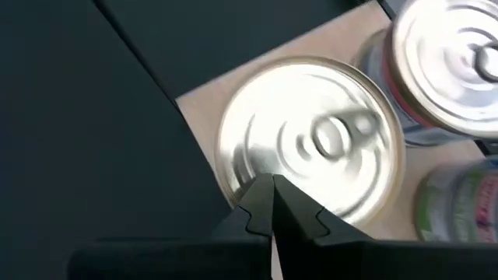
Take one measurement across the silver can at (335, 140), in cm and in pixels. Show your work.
Physical size ≈ 8.2 cm
Edge pixels: (221, 123), (404, 151)
Size in the image = √((404 - 221)² + (151 - 123)²) = 185 px
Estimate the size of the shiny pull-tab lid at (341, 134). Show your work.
Physical size ≈ 3.1 cm
Edge pixels: (313, 141), (379, 125)
Size in the image = √((379 - 313)² + (141 - 125)²) = 68 px
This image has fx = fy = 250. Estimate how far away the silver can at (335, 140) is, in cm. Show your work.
Distance = focal length · physical size / size in the image = 250 · 8.2 / 185 = 11.1 cm
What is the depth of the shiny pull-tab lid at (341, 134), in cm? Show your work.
Distance = focal length · physical size / size in the image = 250 · 3.1 / 68 = 11.4 cm
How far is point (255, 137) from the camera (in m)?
0.110
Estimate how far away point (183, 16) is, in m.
0.242
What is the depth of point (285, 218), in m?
0.078
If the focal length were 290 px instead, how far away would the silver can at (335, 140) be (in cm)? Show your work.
Distance = focal length · physical size / size in the image = 290 · 8.2 / 185 = 12.9 cm
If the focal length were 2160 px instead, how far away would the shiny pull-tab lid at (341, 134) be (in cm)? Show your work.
Distance = focal length · physical size / size in the image = 2160 · 3.1 / 68 = 98.5 cm
